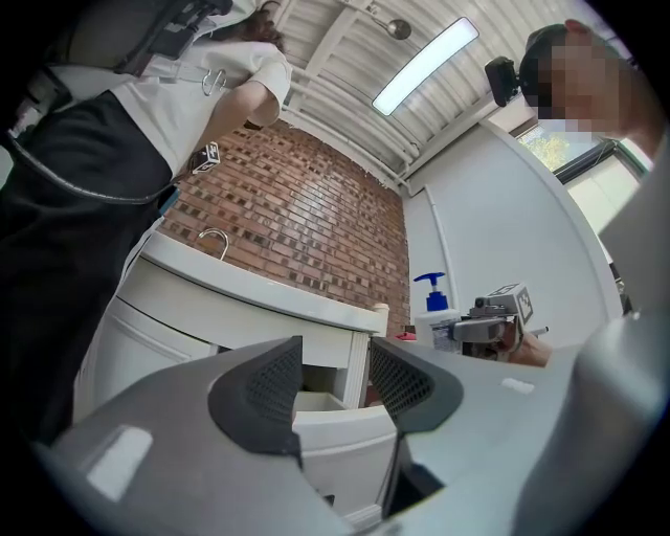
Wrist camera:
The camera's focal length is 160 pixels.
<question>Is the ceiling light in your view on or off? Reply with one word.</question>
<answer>On</answer>
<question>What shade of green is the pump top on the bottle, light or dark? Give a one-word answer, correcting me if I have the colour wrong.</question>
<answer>Blue</answer>
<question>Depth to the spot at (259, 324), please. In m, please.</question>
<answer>0.291 meters</answer>
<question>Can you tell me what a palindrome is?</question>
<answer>A palindrome is a word or phrase that reads the same backwards as forwards, such as 'level'.</answer>
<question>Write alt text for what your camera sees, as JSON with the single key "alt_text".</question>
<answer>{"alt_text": "Fisheye view past two dark gripper jaws toward white cabinets and a brick wall, with a person standing on each side."}</answer>
